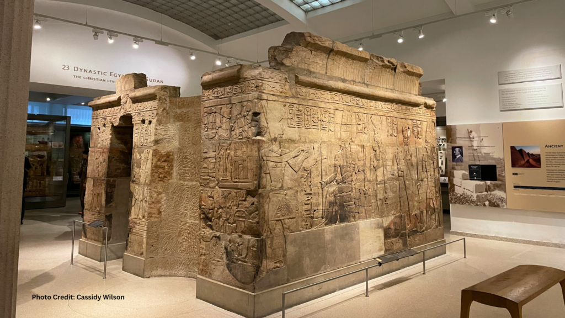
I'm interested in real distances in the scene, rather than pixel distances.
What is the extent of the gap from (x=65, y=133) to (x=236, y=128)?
10889mm

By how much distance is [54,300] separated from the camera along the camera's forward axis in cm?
425

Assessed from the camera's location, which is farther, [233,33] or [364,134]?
[233,33]

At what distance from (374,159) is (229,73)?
2.46 meters

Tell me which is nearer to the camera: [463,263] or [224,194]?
[224,194]

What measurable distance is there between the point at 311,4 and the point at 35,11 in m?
6.12

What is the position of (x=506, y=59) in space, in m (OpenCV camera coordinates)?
(4.54, -2.02, 7.32)

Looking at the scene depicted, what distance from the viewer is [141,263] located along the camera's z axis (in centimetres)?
507

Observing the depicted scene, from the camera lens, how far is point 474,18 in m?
7.71

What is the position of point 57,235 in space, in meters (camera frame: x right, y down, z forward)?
(-4.95, 1.68, 7.94)

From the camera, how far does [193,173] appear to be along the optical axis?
5.23 metres

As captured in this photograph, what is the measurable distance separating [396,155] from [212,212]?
304 cm

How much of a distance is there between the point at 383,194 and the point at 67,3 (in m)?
8.29

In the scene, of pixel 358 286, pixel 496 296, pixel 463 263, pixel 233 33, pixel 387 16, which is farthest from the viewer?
pixel 233 33

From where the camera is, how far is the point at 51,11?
8117 millimetres

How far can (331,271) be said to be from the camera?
4.36 meters

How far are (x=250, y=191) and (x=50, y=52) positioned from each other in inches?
269

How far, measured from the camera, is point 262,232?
3764 millimetres

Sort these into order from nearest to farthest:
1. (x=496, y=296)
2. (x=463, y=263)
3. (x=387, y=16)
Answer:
(x=496, y=296)
(x=463, y=263)
(x=387, y=16)

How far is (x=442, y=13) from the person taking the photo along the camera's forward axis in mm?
8227

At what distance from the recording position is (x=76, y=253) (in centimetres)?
646

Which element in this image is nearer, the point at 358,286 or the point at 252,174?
the point at 252,174

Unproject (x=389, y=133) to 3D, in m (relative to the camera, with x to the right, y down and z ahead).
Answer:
(1.63, -0.38, 5.50)
